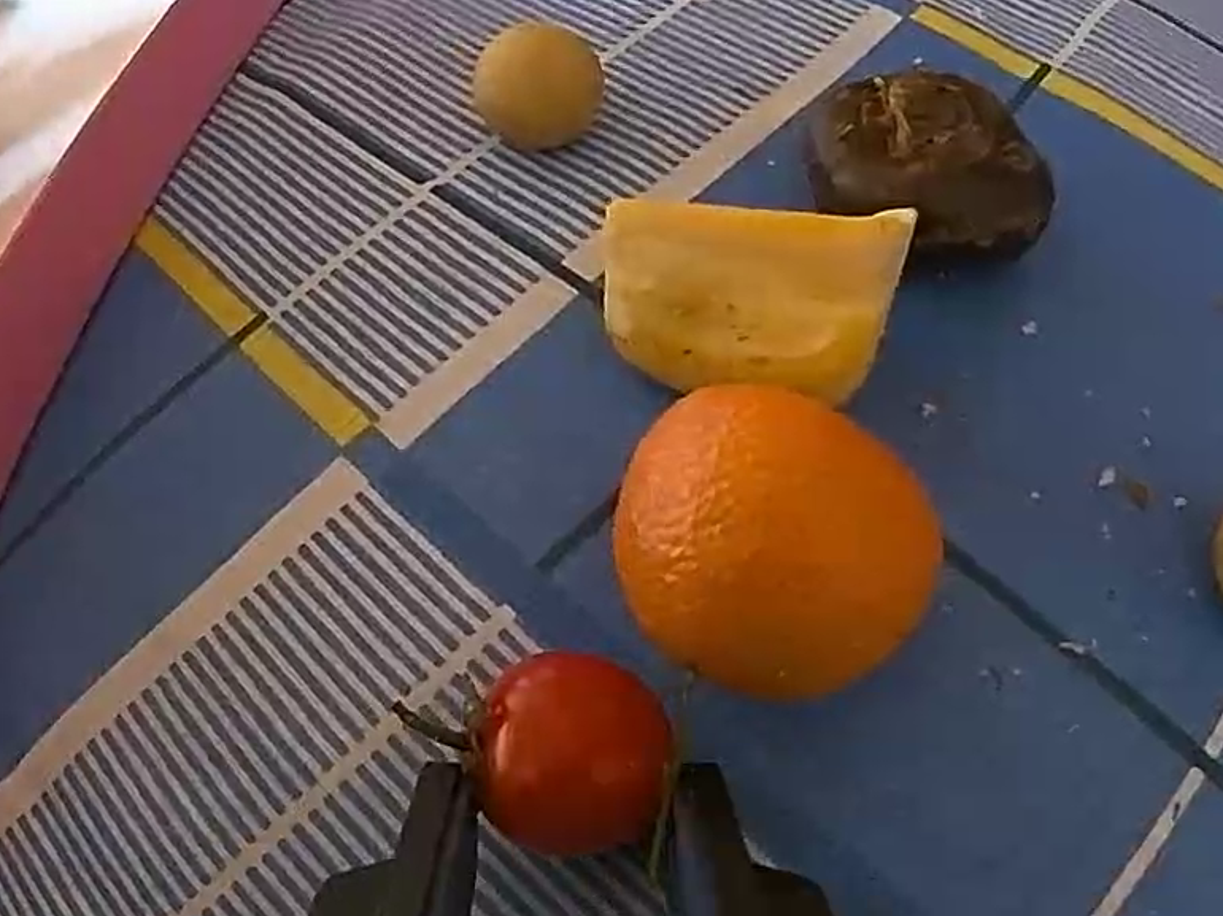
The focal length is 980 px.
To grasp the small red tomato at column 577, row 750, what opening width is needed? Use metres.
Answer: around 0.025 m
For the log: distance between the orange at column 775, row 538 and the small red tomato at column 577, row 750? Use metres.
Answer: around 0.034 m
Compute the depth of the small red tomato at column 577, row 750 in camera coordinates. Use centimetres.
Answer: around 11.5 cm
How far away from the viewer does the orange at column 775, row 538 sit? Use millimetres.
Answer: around 109 mm
